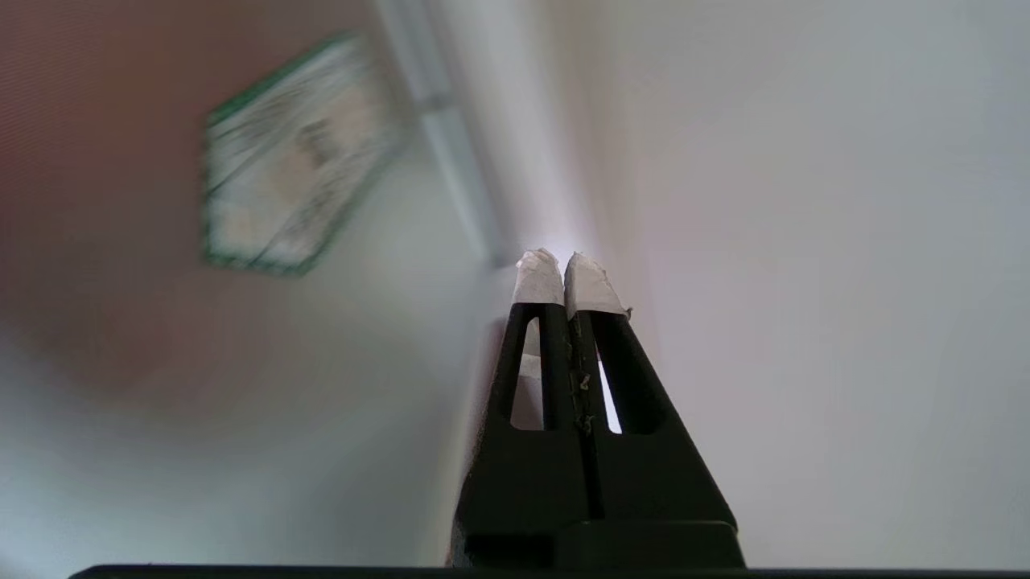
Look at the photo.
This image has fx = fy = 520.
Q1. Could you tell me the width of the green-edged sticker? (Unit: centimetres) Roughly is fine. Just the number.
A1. 14

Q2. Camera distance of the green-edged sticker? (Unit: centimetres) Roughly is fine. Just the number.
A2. 47

